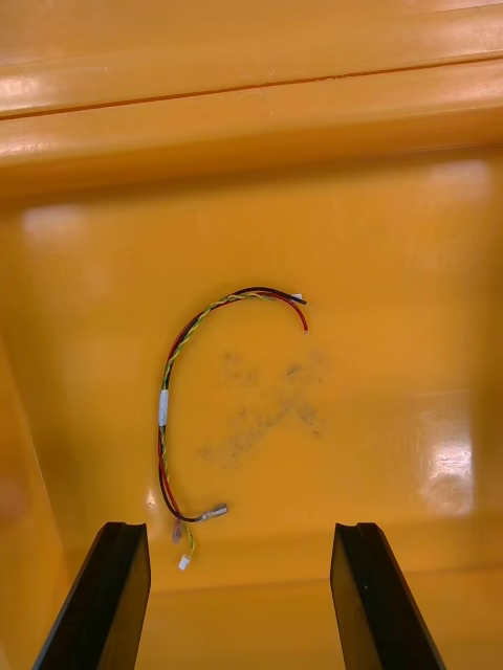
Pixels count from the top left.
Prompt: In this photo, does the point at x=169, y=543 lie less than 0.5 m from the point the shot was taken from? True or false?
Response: True

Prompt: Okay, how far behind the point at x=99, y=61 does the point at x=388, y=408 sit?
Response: 0.106 m

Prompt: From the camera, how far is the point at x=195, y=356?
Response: 0.234 m

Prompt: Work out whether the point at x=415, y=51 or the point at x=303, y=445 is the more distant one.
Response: The point at x=303, y=445

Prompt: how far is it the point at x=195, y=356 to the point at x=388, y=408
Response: 0.117 m

